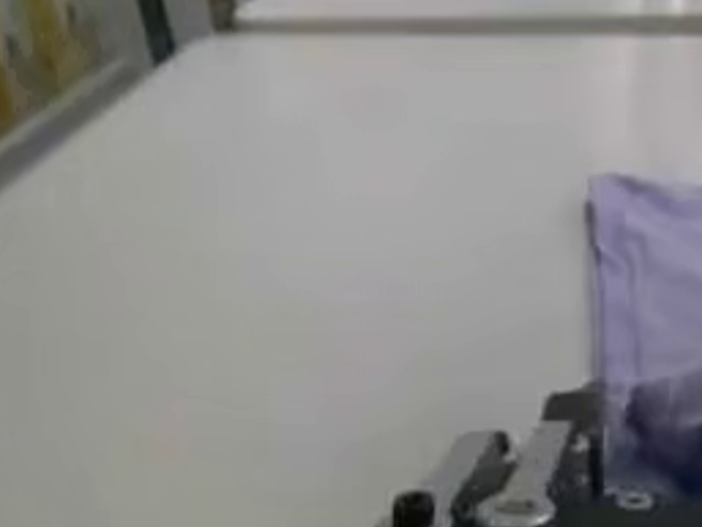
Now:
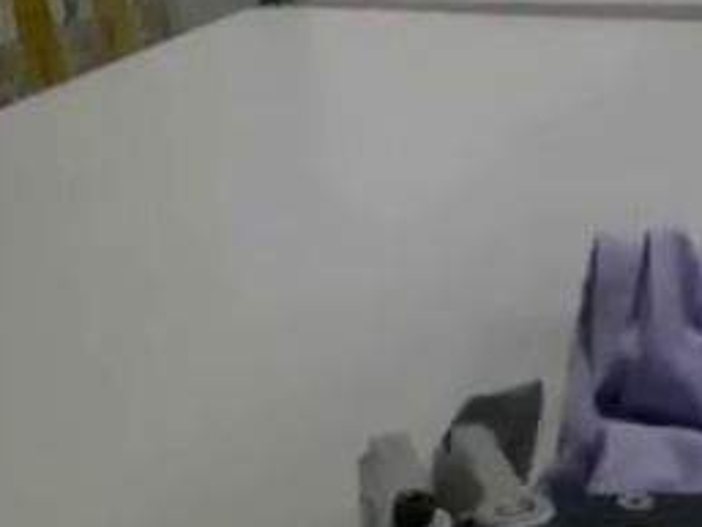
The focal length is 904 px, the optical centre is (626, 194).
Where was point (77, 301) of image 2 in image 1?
[189, 375]
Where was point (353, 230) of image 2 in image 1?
[398, 285]
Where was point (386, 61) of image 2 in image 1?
[358, 97]
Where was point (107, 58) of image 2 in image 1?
[50, 90]
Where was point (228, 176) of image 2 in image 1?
[264, 237]
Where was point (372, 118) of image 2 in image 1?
[369, 164]
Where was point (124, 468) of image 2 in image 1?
[301, 518]
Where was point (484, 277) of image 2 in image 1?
[524, 321]
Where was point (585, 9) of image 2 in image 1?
[520, 21]
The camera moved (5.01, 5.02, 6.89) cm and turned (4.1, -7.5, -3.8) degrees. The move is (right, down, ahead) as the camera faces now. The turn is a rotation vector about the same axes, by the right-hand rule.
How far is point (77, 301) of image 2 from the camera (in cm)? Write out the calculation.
Same point in image 1: (189, 375)
Lens distortion: small
Corrected for the turn = (189, 375) rotated by (-4.1, 7.5, 3.8) degrees = (309, 407)
Parallax in x = 309 - 77 = 232 px
Pixels from centre = 309 - 626 = -317 px
Depth = (focal length * move right - pixels from centre * move ahead) / parallax = (904 * 5.01 - (-317) * 6.89) / 232 = (4529.04 - (-2184.13)) / 232 = 6713.17 / 232 = 28.9 cm
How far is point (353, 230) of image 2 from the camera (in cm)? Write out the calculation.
Same point in image 1: (398, 285)
Lens distortion: small
Corrected for the turn = (398, 285) rotated by (-4.1, 7.5, 3.8) degrees = (511, 337)
Parallax in x = 511 - 353 = 158 px
Pixels from centre = 511 - 626 = -115 px
Depth = (focal length * move right - pixels from centre * move ahead) / parallax = (904 * 5.01 - (-115) * 6.89) / 158 = (4529.04 - (-792.35)) / 158 = 5321.39 / 158 = 33.7 cm
